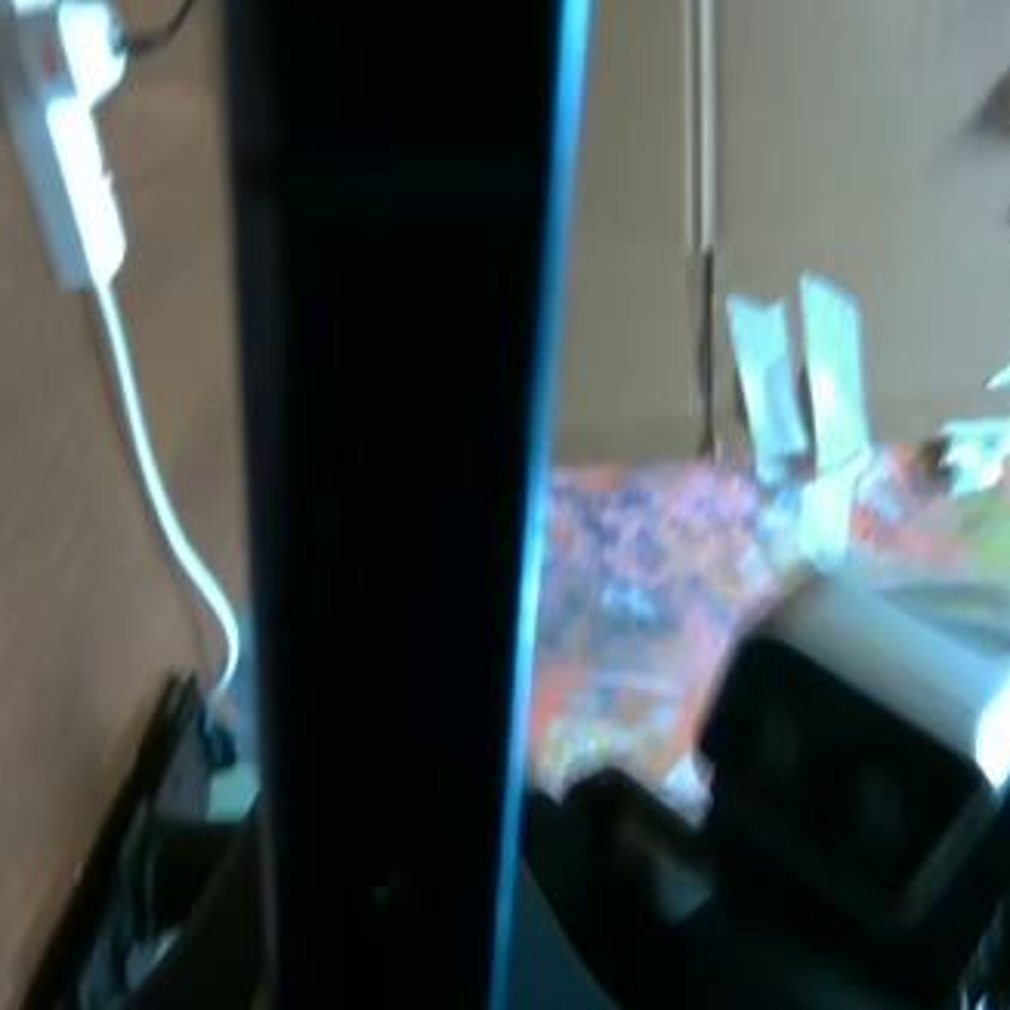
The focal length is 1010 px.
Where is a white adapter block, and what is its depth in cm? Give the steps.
Location: (50, 32)
Edges: (2, 99), (126, 60)
Size in the image = √((126 − 2)² + (99 − 60)²) = 130 px
Actual size ≈ 6.9 cm
Distance = focal length × actual size / size in the image = 1010 × 6.9 / 130 = 53.6 cm
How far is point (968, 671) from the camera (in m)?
0.16
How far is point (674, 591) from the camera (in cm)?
111.1
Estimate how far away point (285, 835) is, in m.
0.06
